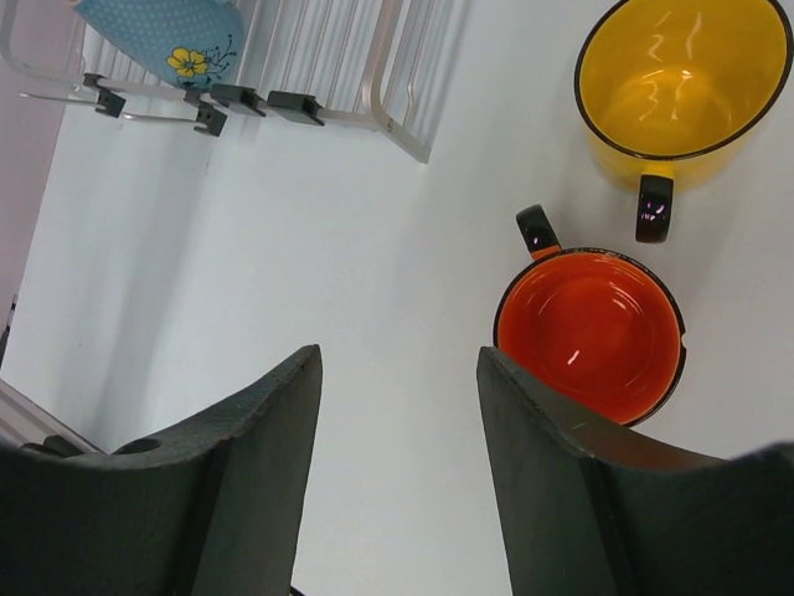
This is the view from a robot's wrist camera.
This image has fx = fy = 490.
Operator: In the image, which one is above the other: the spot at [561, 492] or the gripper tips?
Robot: In the image, the gripper tips are above the spot at [561, 492].
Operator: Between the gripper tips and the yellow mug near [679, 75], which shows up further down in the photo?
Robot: The gripper tips are further down in the photo.
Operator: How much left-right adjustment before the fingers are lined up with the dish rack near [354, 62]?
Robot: Roughly 38 mm left.
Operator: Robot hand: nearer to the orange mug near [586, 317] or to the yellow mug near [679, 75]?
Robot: Should be the orange mug.
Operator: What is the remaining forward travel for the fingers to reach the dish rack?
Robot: 314 mm along the approach axis.
